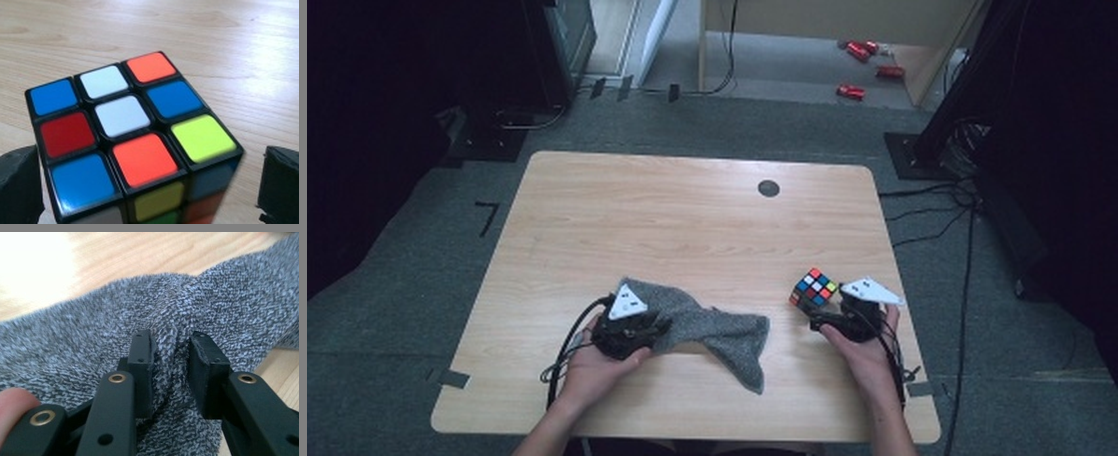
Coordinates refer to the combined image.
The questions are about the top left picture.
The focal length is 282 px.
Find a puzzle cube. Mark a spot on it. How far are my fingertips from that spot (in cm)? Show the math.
Where the fingertips would meet: pixel (149, 160), depth ~ 11.2 cm
Puzzle cube: pixel (132, 157), depth ~ 7.2 cm
Ahead = object depth - fingertip depth = 7.2 - 11.2 = -4.0 cm
Right of the fingertips ~ -0.7 cm
Down from the fingertips ~ -0.3 cm
Distance = sqrt(ahead**2 + right**2 + down**2) = sqrt((-4.0)**2 + (-0.7)**2 + (-0.3)**2) = 4.1 cm
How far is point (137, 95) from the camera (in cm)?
8.6
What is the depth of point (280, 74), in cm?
18.5
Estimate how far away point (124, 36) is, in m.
0.223
